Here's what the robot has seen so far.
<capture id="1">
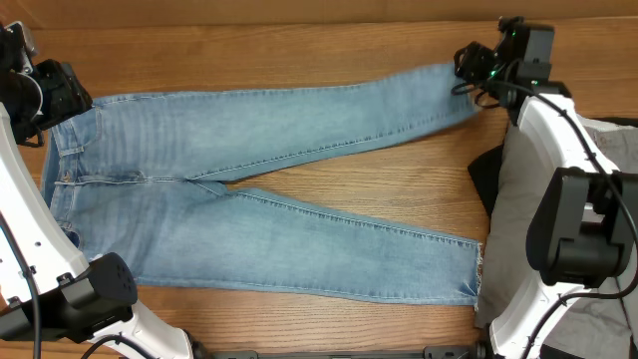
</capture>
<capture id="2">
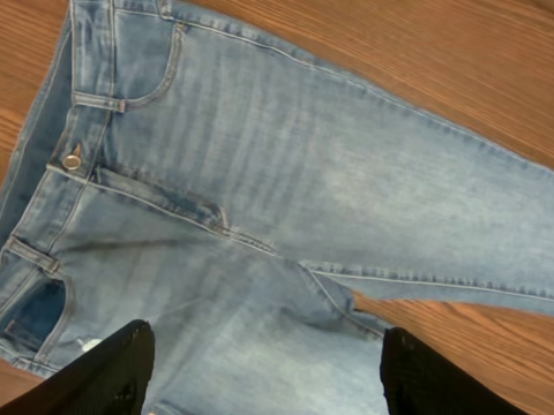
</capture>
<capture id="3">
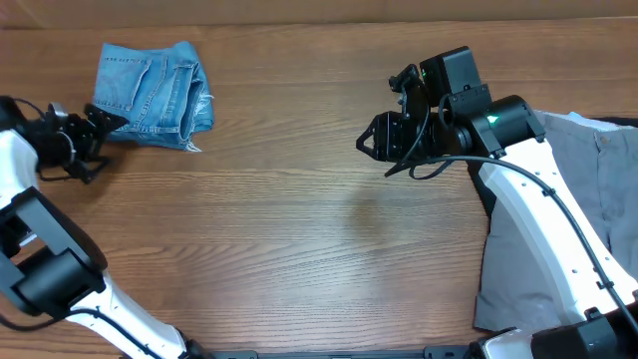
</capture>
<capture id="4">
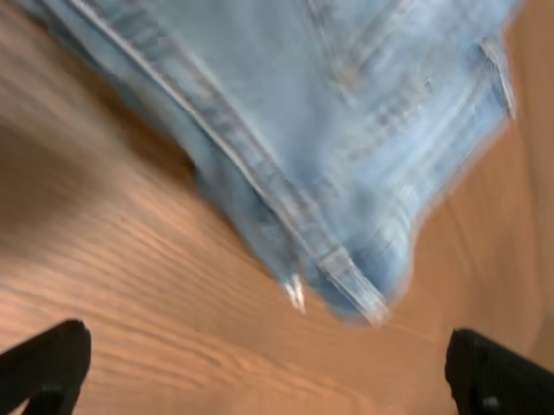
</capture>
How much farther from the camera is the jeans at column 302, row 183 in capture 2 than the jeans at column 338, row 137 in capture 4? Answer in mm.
275 mm.

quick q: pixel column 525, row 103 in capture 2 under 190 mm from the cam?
No.

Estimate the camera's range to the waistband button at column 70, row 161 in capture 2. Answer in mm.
381 mm.

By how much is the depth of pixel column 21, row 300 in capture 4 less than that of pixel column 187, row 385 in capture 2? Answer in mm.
259 mm.

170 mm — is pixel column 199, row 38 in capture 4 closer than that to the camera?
Yes.

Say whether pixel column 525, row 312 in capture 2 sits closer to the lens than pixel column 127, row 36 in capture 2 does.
No.

